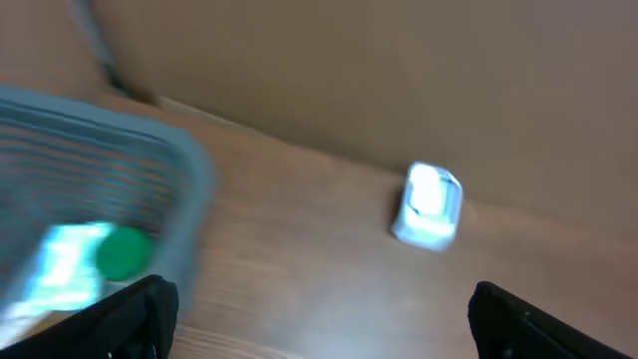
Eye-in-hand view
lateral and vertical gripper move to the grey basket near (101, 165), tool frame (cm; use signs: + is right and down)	[-24, 7]
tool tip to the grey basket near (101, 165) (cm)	36
